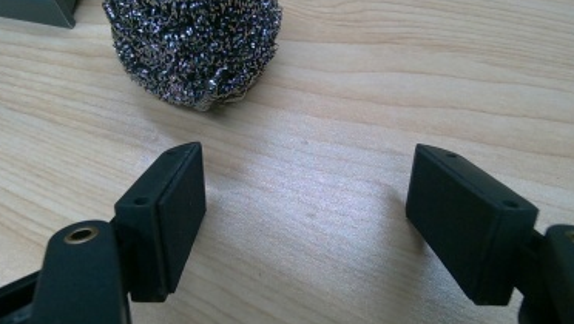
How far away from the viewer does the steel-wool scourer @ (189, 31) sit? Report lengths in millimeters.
approx. 91 mm

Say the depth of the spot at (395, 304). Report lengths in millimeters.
approx. 96 mm

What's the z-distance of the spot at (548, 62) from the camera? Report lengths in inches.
approx. 5.5 in

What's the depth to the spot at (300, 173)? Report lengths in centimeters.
approx. 11.3 cm

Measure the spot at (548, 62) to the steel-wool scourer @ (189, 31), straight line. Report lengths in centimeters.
approx. 14.5 cm

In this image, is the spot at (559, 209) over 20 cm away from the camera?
no

